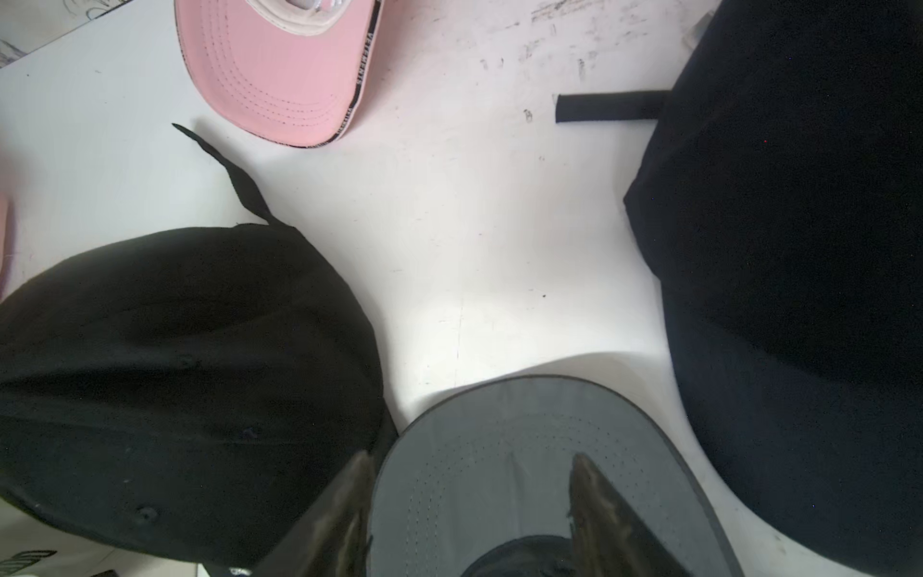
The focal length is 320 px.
How far in front of the end effector tip, along its axis, is the dark cap at (799, 251)? Answer in inches. Just the number.

1.4

For a straight-on approach to the dark cap at (799, 251), what lateral and vertical repositioning does the gripper need first? Answer in inches.

right: 4.2, up: 2.0

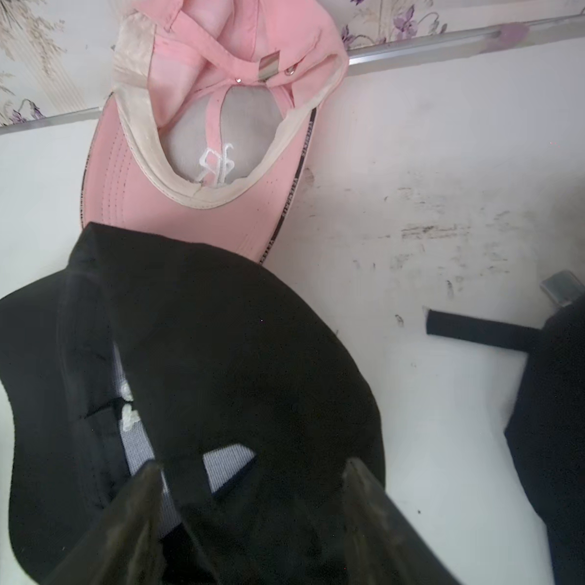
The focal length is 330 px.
How far in front of the end effector tip, along its axis, is the upturned black cap at (231, 328)? Answer in inches. Just the number.

2.1

For a straight-on approach to the pink cap at (206, 126), what lateral and vertical repositioning does the gripper need first? Answer in inches.

left: 1.5, up: 3.1

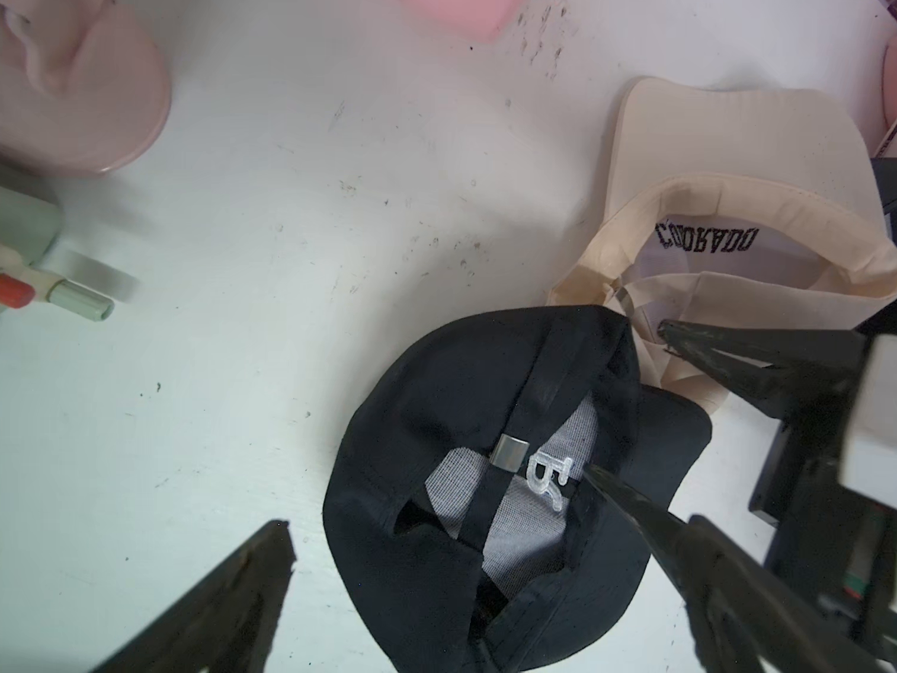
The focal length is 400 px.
How far in front of the end effector tip, along its axis, is the metal buckle at (508, 455)? Answer in inches. Just the number.

3.7

